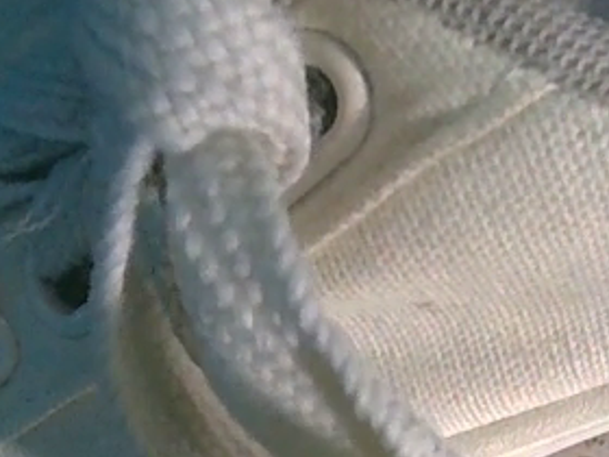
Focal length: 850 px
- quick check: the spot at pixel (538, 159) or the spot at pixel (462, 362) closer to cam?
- The spot at pixel (538, 159)
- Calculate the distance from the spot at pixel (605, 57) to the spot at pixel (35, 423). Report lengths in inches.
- 3.4 in
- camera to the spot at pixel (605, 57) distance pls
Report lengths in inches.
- 2.6 in
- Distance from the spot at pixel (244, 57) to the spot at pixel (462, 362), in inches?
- 1.8 in
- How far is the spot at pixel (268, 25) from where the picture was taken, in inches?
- 2.6 in
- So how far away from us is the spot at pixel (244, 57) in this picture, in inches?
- 2.6 in
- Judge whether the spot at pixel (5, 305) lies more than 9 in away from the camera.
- No
